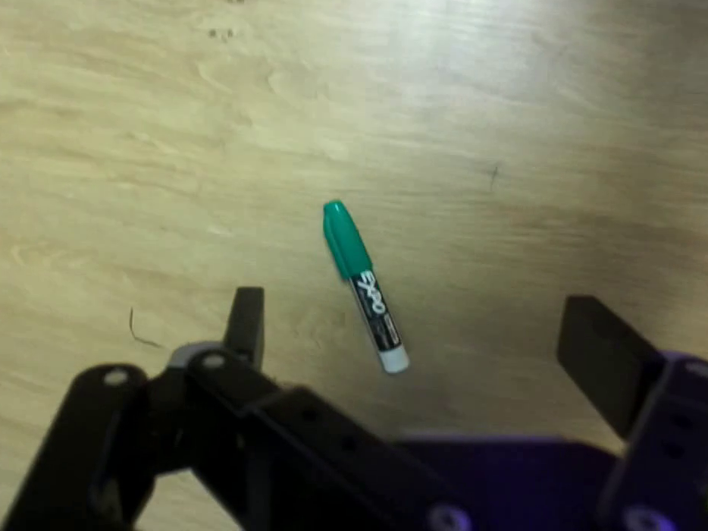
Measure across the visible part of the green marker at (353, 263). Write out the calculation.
Actual size ≈ 12.9 cm
Edges: (328, 202), (398, 372)
Size in the image = √((398 − 328)² + (372 − 202)²) = 184 px
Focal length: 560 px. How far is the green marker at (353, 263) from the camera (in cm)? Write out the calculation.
Depth = focal length × actual size / size in the image = 560 × 12.9 / 184 = 39.3 cm
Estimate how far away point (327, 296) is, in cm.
39.8
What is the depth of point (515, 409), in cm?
39.1
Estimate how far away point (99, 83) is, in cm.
39.0
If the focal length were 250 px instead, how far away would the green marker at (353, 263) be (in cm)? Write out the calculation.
Depth = focal length × actual size / size in the image = 250 × 12.9 / 184 = 17.5 cm
